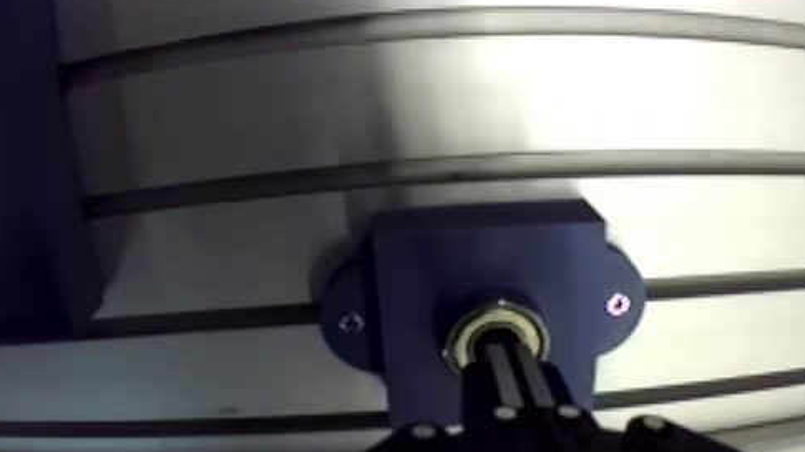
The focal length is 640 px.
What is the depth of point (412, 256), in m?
0.199
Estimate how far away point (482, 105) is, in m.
0.201
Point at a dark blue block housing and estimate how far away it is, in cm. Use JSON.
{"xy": [425, 265], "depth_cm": 20.0}
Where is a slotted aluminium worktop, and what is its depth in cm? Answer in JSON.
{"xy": [790, 215], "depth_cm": 21.6}
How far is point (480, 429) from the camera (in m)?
0.132
